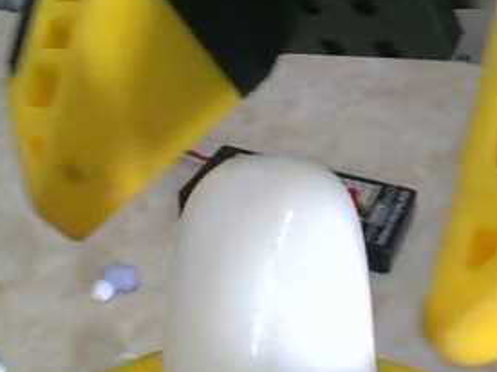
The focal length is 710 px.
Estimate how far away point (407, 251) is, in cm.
43.8
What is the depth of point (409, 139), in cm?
54.8
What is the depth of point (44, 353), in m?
0.373
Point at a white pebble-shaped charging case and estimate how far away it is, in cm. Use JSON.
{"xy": [266, 325], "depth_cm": 6.0}
